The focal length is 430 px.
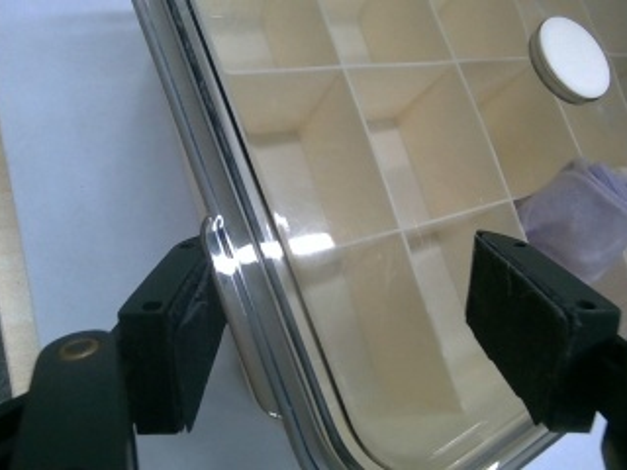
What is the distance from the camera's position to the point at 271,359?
0.075m

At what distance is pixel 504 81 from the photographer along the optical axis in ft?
0.710

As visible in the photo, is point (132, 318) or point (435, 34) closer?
point (132, 318)

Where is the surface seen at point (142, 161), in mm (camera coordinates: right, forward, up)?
(-68, 168, 29)

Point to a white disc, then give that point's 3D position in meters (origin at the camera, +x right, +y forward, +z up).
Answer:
(571, 59), at (0.096, 0.159, 0.066)

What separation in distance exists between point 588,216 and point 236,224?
0.468ft

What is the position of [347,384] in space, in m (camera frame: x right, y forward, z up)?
(0.014, 0.176, -0.062)

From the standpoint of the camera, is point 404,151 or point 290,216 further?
point 404,151

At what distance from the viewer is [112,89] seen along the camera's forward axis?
0.170m

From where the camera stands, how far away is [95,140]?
0.534ft

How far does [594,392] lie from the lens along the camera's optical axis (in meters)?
0.072

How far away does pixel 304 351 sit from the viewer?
74mm

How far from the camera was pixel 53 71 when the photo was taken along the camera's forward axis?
16.3 centimetres

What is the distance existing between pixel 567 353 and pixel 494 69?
168 millimetres

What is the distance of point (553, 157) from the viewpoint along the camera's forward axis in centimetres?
21.1

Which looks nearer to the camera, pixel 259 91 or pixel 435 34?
pixel 259 91

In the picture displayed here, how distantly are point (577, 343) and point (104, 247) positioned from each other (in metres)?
0.149

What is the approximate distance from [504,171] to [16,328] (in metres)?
0.240
